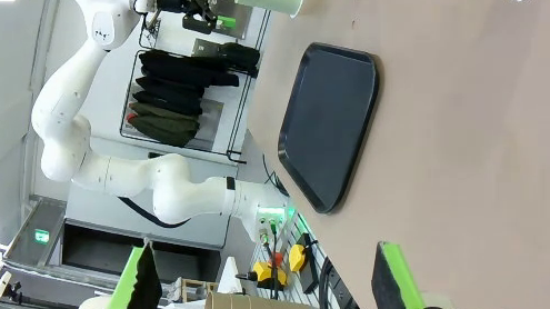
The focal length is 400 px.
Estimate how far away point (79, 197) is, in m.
4.453
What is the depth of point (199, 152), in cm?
465.5
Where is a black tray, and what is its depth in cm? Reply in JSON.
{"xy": [333, 96], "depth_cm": 69.1}
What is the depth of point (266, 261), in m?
1.122
